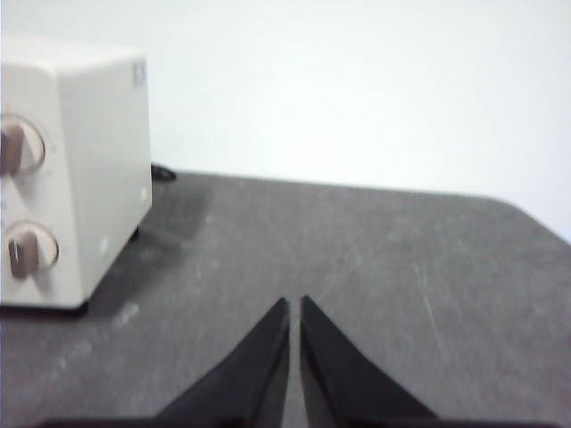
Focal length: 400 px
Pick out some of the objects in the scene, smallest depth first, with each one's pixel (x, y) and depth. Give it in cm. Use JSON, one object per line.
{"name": "white toaster oven", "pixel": [75, 186], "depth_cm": 28.1}
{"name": "black power cord", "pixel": [158, 172], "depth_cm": 66.7}

